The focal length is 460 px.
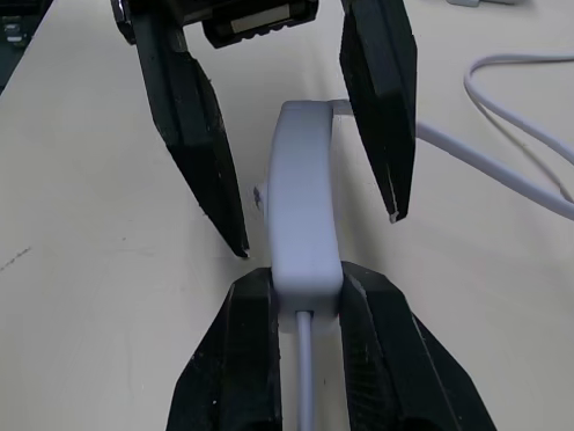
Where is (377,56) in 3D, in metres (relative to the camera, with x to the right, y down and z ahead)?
(0.022, -0.039, 0.116)

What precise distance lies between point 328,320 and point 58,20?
315 mm

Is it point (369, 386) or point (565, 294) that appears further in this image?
point (565, 294)

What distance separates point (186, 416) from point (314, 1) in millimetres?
136

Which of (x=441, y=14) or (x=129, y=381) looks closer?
(x=129, y=381)

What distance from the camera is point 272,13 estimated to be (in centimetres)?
15.2

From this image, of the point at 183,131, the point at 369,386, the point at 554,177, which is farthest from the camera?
the point at 554,177

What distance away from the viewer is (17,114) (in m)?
0.242

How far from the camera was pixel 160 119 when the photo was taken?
117mm

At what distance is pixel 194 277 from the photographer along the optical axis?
0.613 ft

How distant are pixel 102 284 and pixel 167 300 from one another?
2.8 cm

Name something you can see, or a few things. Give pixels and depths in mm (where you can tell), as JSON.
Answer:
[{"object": "cord", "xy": [304, 400]}, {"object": "switch", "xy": [302, 202], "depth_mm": 100}]

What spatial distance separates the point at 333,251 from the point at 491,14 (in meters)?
0.355

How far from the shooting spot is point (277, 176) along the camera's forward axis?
104 millimetres

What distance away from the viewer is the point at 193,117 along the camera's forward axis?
0.390 ft

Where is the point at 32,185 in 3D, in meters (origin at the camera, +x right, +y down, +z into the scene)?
(-0.121, -0.014, 0.210)

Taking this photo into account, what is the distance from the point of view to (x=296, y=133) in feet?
0.375

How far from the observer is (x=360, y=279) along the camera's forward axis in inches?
3.33
